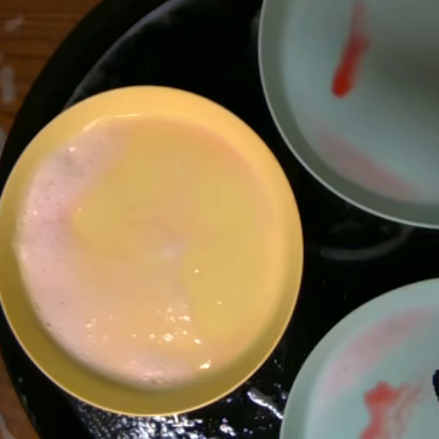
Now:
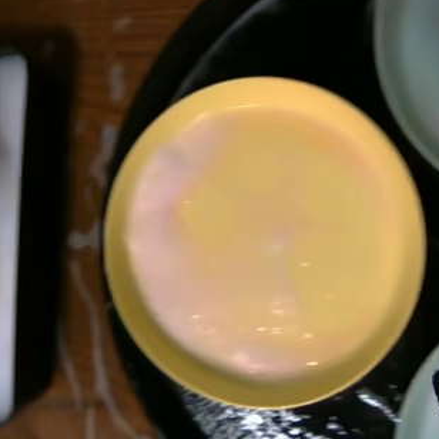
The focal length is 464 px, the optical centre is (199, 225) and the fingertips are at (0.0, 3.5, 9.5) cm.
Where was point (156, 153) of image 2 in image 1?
[46, 159]
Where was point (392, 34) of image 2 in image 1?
[274, 52]
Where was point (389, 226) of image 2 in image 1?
[274, 232]
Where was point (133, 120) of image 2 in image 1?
[22, 125]
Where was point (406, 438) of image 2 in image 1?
[290, 434]
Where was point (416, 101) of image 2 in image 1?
[296, 115]
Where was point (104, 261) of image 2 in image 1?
out of view
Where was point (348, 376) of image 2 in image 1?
[238, 378]
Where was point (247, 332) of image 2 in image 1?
[140, 340]
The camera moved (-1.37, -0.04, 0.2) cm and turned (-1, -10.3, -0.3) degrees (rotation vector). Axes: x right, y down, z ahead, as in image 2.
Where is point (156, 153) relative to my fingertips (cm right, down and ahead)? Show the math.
In image 1: (46, 159)
Lens distortion: small
Corrected for the turn = (46, 159) rotated by (1, 10.3, 0.3) degrees = (134, 153)
Shift in x = 134 - 156 = -22 px
Pixels from centre = 134 - 199 = -65 px
Depth = (focal length · move right - pixels from centre · move ahead) / shift = (464 · (-1.37) - (-65) · 0.2) / (-22) = (-635.68 - (-13)) / (-22) = -622.68 / (-22) = 28.3 cm
Right of the camera = (x - centre x) · depth / focal length = (156 - 199) · 28.3 / 464 = -2.6 cm
Down from the camera = (y - centre y) · depth / focal length = (153 - 225) · 28.3 / 464 = -4.4 cm
From the fingertips = (right, down, depth) - fingertips = (-2.6, -4.4, 28.3) - (0.0, 3.5, 9.5) = (-2.6, -7.9, 18.8) cm
Would closing now pinch that exact spot? no
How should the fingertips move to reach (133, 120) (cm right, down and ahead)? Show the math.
In image 1: (22, 125)
Lens distortion: small
Corrected for the turn = (22, 125) rotated by (1, 10.3, 0.3) degrees = (112, 121)
Shift in x = 112 - 133 = -21 px
Pixels from centre = 112 - 199 = -87 px
Depth = (focal length · move right - pixels from centre · move ahead) / shift = (464 · (-1.37) - (-87) · 0.2) / (-21) = (-635.68 - (-17.4)) / (-21) = -618.28 / (-21) = 29.4 cm
Right of the camera = (x - centre x) · depth / focal length = (133 - 199) · 29.4 / 464 = -4.2 cm
Down from the camera = (y - centre y) · depth / focal length = (120 - 225) · 29.4 / 464 = -6.7 cm
From the fingertips = (right, down, depth) - fingertips = (-4.2, -6.7, 29.4) - (0.0, 3.5, 9.5) = (-4.2, -10.2, 19.9) cm
Would closing now pinch that exact spot? no
